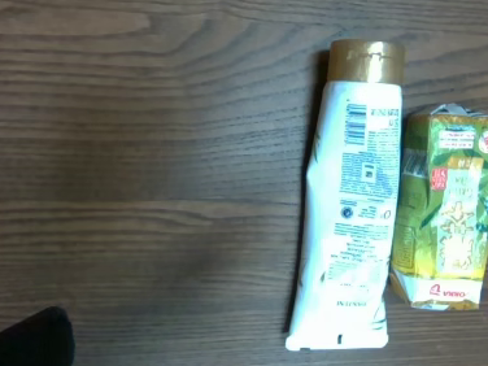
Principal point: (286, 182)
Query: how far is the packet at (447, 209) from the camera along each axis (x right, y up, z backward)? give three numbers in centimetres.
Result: (9.9, -1.6, -25.9)
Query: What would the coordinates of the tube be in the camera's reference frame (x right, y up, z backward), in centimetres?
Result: (3.6, -9.4, -28.6)
